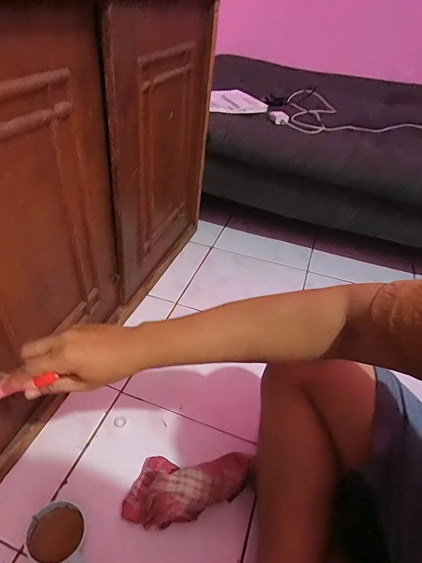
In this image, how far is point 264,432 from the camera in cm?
49.2

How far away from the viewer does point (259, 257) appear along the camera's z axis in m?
1.13

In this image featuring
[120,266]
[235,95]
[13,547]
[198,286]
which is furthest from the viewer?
[235,95]

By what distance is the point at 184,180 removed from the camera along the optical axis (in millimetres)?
1042

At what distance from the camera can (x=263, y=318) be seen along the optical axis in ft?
1.28

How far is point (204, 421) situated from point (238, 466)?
141mm

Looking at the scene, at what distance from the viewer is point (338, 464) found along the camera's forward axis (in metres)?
0.46

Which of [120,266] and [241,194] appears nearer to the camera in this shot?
[120,266]

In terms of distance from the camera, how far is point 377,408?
1.502 ft

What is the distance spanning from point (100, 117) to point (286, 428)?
55.4 centimetres

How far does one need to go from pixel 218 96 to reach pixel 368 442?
45.11 inches

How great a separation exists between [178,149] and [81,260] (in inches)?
18.15

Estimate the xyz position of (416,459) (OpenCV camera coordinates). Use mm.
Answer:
(251, 220, 442)

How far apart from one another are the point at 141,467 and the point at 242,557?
206mm

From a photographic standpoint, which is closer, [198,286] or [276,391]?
[276,391]

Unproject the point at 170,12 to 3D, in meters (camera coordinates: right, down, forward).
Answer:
(-0.078, -0.481, 0.673)

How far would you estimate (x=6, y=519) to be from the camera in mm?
478

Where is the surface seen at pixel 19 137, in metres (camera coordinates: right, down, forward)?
(-0.236, -0.175, 0.424)

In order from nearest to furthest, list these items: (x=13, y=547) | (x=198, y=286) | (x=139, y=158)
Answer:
(x=13, y=547), (x=139, y=158), (x=198, y=286)

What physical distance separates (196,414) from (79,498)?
9.70 inches

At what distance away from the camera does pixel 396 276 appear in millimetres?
1131

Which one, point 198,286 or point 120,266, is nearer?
point 120,266

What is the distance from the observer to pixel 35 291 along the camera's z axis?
0.52 m
